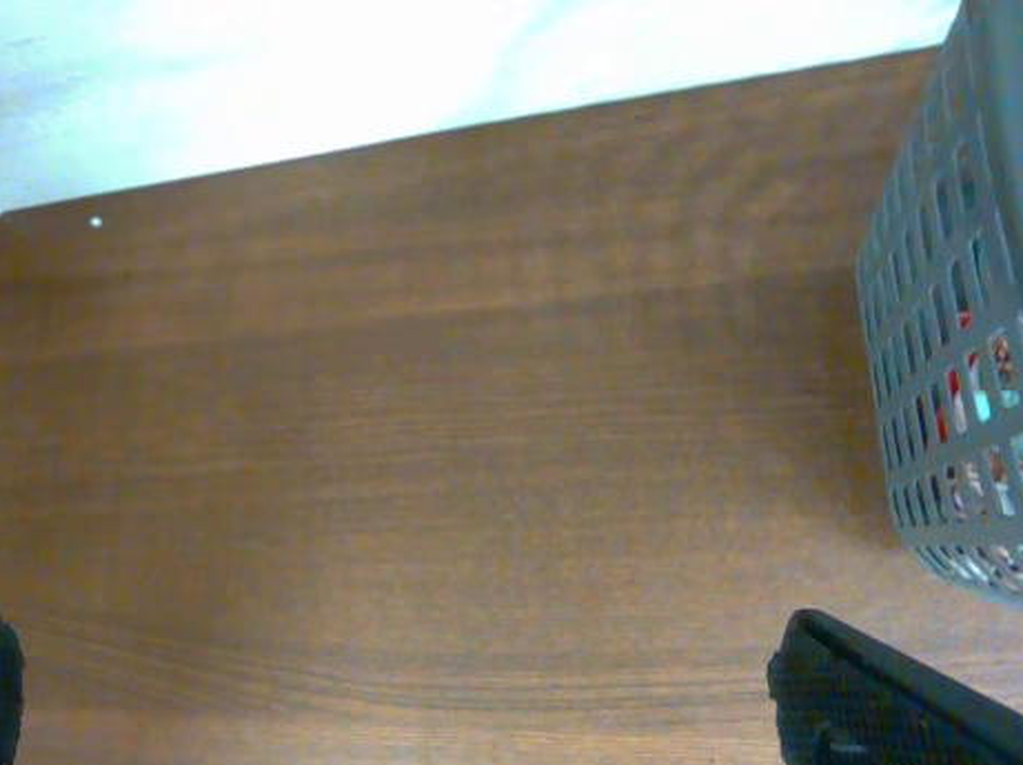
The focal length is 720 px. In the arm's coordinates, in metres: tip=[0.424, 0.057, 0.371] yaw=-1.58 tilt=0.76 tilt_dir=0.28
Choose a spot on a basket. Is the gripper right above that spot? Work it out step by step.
Basket: pixel (990, 311)
Going straight down, the gripper lands at: (580, 612)
Offset right in the image ≈ 0.140 m
Offset up in the image ≈ 0.092 m
Image right, in the arm's axes = (cos(yaw), sin(yaw)) = (cos(-1.58), sin(-1.58)) = (-0.009, -1.000)
Image up, in the arm's axes = (-sin(yaw), cos(yaw)) = (1.000, -0.009)
Move = offset right × image right + offset up × image up = 0.140 × (-0.009, -1.000) + 0.092 × (1.000, -0.009) = (0.091, -0.141) m
New position = tip + move = (0.424, 0.057) + (0.091, -0.141) = (0.515, -0.084) m
Distance to move = √(0.091² + (-0.141)²) = 0.168 m
Lined up (within 0.02 m)? 0.168 ≥ 0.02, so no
